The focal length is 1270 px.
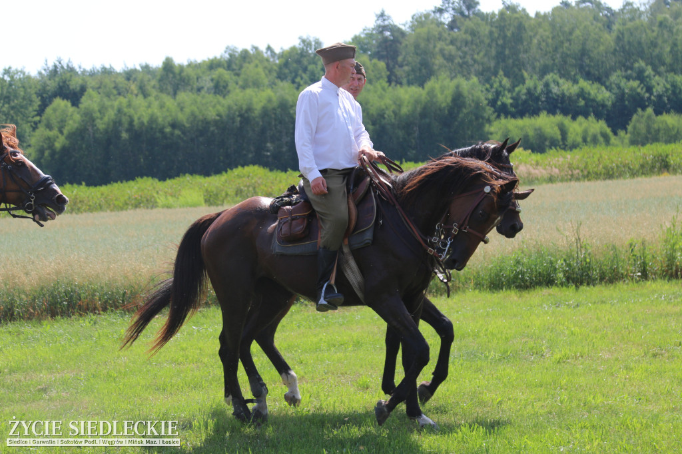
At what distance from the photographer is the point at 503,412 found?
11672 mm

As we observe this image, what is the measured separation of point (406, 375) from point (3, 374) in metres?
7.12

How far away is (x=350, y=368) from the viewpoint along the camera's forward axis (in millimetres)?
15164

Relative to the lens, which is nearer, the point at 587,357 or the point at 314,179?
the point at 314,179

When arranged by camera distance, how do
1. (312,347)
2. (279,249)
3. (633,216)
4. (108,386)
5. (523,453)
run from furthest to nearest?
(633,216)
(312,347)
(108,386)
(279,249)
(523,453)

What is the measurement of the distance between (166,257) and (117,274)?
256cm

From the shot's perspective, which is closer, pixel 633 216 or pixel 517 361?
pixel 517 361

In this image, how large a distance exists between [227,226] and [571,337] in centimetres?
580

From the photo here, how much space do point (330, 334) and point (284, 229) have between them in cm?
736

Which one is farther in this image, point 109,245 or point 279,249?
point 109,245

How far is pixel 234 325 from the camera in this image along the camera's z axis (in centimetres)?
1248

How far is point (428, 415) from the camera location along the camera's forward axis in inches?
470

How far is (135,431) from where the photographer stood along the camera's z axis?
11.5 m

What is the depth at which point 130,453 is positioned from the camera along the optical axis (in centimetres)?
1078

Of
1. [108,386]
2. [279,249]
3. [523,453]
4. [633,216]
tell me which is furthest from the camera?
[633,216]

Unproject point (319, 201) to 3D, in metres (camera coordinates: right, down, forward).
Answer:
(-0.19, -0.22, 10.92)

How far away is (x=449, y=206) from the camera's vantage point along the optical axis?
1081 centimetres

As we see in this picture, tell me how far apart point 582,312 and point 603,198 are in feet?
87.9

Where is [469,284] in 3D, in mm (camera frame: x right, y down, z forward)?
(2441, 1091, 24047)

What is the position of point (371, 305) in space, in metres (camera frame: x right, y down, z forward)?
(0.26, 0.66, 10.78)

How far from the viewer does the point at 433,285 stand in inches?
930

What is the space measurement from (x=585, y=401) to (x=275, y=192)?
58.3 m

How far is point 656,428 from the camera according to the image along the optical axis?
33.6 ft
